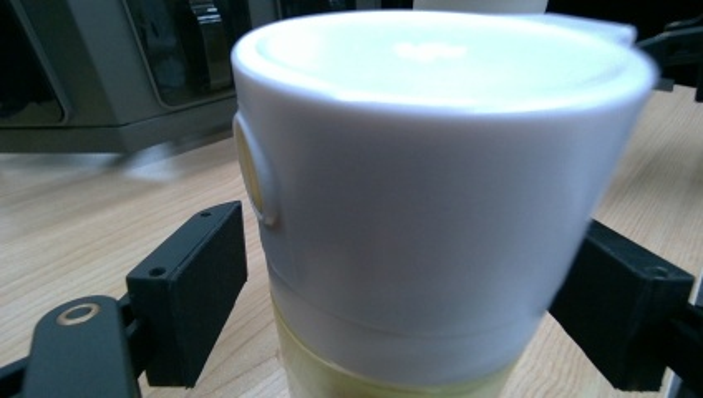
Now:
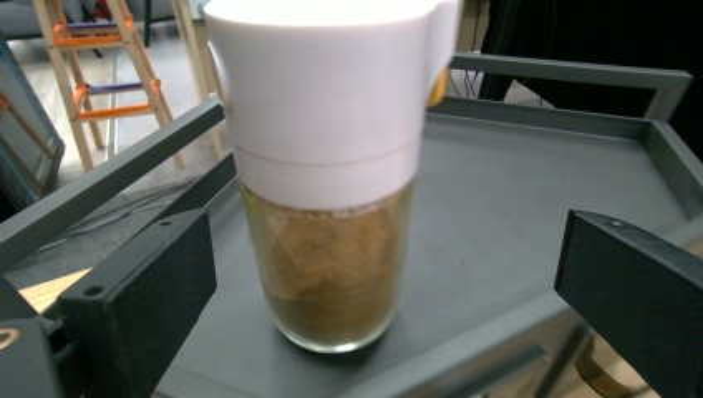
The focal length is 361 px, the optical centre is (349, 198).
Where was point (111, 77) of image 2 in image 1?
out of view
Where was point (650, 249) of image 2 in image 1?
on the gripper
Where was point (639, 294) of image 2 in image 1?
on the gripper
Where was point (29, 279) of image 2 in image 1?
out of view
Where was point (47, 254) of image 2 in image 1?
out of view
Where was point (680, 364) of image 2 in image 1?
on the gripper
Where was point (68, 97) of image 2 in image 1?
out of view
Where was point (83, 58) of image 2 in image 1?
out of view
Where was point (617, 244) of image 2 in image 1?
on the gripper
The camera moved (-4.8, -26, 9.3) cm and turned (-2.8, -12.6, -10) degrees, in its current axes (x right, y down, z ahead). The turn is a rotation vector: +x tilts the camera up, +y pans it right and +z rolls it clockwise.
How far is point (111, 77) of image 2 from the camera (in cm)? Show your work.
In image 1: out of view, so can't triangulate
Estimated depth ≈ 220.5 cm
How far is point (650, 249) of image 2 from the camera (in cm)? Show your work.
In image 1: it moves with the camera, so can't triangulate
Estimated depth ≈ 7.1 cm
